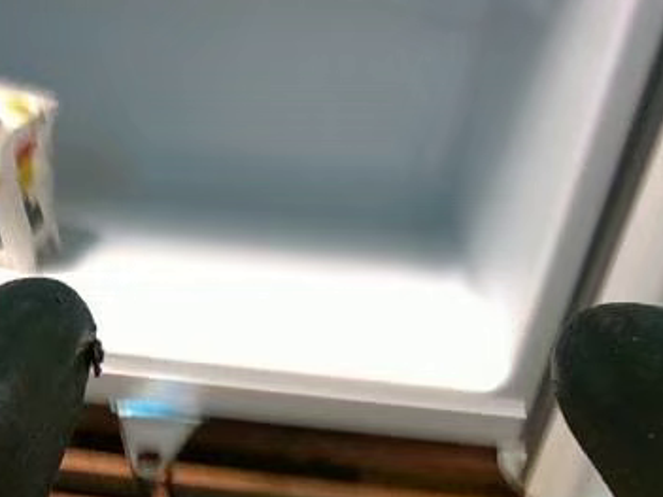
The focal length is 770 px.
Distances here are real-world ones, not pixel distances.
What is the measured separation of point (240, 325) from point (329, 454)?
8.2 cm

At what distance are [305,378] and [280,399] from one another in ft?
0.05

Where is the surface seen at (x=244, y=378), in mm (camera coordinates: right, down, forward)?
(-44, 65, 377)

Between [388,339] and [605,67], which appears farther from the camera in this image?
[388,339]

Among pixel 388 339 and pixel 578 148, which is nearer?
pixel 578 148

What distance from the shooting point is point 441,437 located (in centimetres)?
39.1

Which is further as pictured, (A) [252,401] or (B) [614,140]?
(A) [252,401]

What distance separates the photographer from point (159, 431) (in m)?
0.37

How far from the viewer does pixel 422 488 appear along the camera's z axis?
1.266 feet

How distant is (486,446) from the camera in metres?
0.40

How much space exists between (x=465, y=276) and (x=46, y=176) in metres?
0.25

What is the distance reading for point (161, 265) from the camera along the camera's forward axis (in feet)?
1.47

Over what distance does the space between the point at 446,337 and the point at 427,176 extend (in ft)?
0.52

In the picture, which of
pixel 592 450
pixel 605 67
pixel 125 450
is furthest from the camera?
pixel 125 450

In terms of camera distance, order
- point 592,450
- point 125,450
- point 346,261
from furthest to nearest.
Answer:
point 346,261 → point 125,450 → point 592,450

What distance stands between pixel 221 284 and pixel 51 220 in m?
0.10

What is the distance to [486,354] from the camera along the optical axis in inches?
15.67

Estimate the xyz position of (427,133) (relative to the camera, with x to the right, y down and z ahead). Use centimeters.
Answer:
(6.4, -7.8, 52.5)

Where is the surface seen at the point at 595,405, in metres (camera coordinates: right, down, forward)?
(0.032, 0.019, 0.094)

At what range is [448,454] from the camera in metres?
0.40

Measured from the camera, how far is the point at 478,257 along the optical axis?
0.45 meters

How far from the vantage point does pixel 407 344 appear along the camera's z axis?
40.4cm

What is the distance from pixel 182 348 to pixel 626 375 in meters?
0.32
